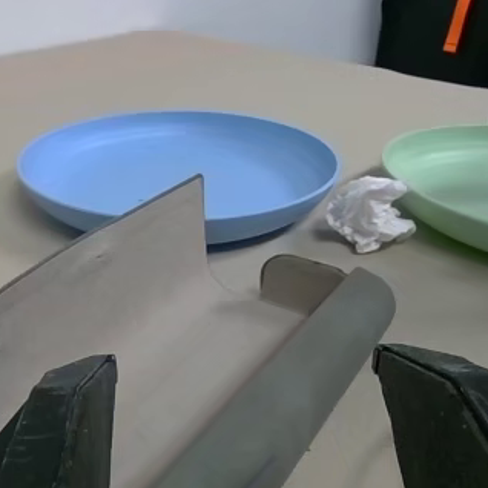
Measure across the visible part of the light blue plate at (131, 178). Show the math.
Real size: about 17.8 cm
Endpoints: (20, 178), (335, 178)
Apparent size = 335 - 20 = 315 px
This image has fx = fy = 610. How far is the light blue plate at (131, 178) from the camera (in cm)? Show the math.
Depth = focal length * real size / apparent size = 610 * 17.8 / 315 = 34.5 cm
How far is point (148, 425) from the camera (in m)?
0.197
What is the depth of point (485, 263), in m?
0.297
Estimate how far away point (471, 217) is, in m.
0.295
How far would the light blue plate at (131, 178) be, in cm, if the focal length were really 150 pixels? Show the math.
Depth = focal length * real size / apparent size = 150 * 17.8 / 315 = 8.5 cm
